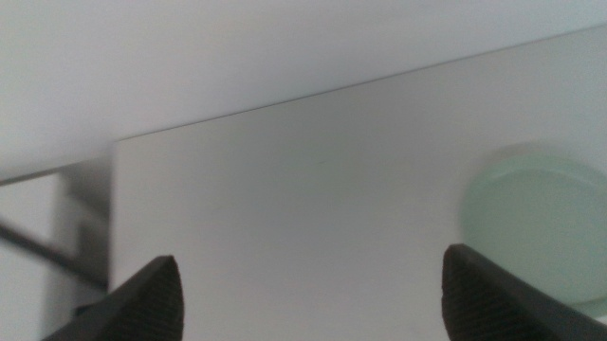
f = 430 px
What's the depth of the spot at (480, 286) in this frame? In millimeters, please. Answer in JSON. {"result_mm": 97}
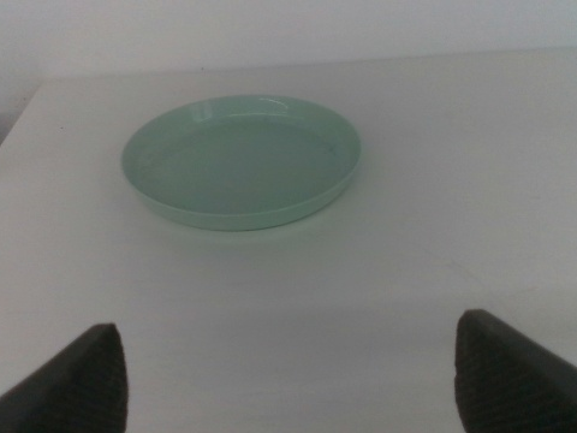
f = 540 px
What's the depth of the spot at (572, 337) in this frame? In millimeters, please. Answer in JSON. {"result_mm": 285}
